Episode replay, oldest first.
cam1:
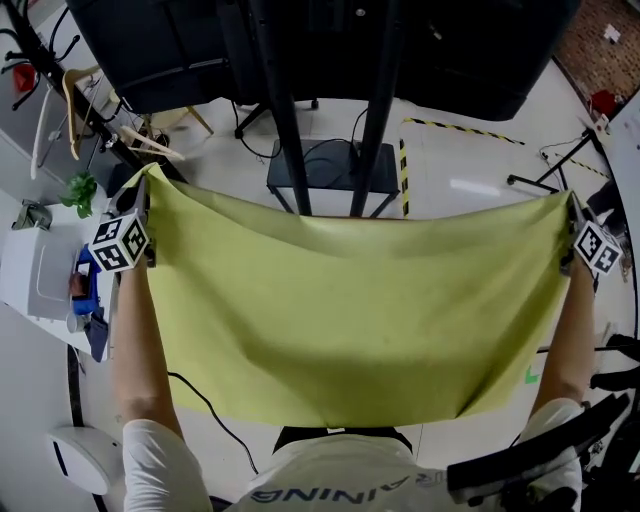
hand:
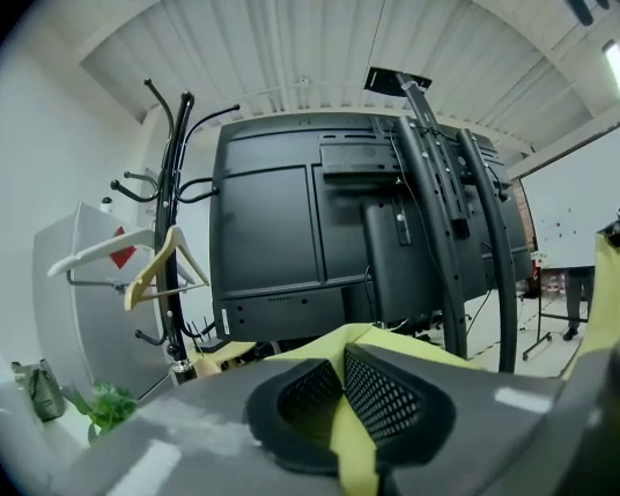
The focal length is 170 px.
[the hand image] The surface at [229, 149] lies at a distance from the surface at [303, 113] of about 27.3 cm.
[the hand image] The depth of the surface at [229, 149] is 48.3 cm.
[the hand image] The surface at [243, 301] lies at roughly 38.4 cm from the camera.
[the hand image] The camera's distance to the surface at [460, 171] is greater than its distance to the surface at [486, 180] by 5.3 cm.
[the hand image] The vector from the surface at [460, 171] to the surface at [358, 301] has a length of 46.0 cm.
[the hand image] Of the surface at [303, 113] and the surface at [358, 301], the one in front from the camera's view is the surface at [358, 301].
